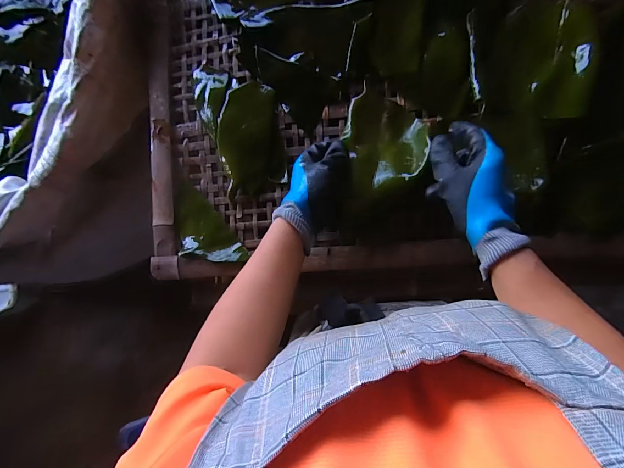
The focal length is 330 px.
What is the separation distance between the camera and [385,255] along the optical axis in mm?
489

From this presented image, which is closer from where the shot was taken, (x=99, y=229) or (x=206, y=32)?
(x=206, y=32)

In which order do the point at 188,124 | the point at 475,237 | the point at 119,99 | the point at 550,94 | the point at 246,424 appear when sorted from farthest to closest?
the point at 119,99
the point at 188,124
the point at 550,94
the point at 475,237
the point at 246,424

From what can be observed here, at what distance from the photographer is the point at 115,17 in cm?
52.3

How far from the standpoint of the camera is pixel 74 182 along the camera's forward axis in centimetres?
60.2

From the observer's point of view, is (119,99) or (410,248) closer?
(410,248)

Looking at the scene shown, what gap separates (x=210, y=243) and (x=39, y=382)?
150.4cm

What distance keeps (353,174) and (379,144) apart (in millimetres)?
64

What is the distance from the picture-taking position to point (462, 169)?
359 millimetres

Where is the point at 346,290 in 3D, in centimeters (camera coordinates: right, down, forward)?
(5.5, 9.0, 52.3)

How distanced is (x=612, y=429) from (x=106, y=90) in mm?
729

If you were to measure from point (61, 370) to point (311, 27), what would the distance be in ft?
5.612

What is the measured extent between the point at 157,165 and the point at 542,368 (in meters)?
0.549

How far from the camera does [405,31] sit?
1.582 feet

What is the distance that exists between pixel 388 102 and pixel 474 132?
152 millimetres

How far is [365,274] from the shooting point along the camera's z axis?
1.702 feet

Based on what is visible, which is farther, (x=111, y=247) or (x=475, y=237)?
(x=111, y=247)

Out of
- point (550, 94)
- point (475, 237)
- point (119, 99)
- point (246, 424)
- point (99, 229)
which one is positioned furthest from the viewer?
point (99, 229)

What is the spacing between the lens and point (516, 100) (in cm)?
45.4

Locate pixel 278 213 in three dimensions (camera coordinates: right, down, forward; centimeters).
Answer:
(-4.0, -2.4, 39.8)

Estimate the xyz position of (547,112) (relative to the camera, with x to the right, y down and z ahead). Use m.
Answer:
(0.309, -0.159, 0.435)

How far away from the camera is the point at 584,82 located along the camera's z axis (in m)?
0.429

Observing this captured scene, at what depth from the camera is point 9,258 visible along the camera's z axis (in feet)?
2.168
